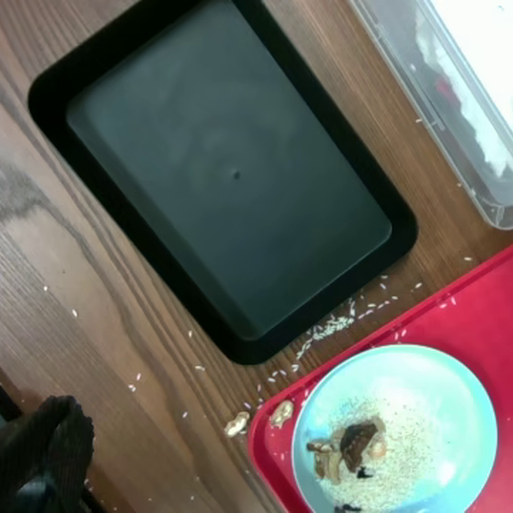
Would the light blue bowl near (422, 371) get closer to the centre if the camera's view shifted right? yes
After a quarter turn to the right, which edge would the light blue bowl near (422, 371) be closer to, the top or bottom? bottom
